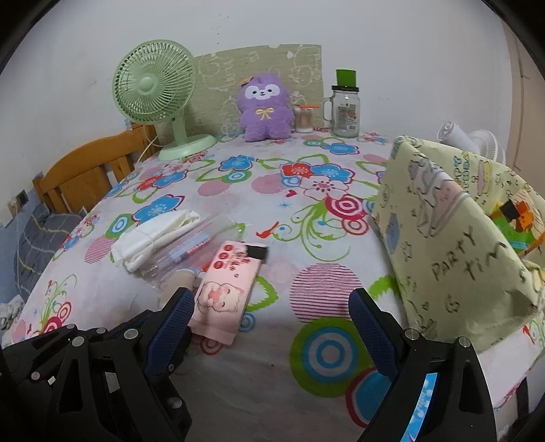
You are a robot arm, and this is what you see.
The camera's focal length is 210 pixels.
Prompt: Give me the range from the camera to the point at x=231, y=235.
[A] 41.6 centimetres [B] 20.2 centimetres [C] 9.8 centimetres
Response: B

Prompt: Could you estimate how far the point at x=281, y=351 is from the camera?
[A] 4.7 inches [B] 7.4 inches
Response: A

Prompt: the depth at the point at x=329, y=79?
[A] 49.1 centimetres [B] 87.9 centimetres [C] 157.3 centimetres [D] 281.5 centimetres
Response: A

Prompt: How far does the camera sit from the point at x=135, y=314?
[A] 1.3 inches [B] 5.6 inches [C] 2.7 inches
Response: B

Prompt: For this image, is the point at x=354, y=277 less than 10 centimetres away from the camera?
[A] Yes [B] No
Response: B

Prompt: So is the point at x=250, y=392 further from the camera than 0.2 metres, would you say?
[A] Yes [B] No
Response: B

